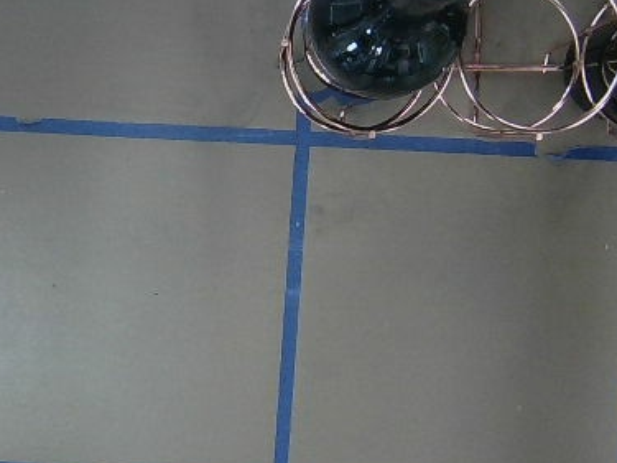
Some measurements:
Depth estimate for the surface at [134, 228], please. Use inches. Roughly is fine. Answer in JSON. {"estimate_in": 20}
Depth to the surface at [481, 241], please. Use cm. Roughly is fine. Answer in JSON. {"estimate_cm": 52}
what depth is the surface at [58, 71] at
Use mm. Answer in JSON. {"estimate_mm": 486}
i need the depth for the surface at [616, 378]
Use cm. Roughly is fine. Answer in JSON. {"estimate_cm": 54}
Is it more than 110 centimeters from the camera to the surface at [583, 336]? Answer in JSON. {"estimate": false}
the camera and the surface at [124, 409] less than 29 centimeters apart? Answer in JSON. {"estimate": false}
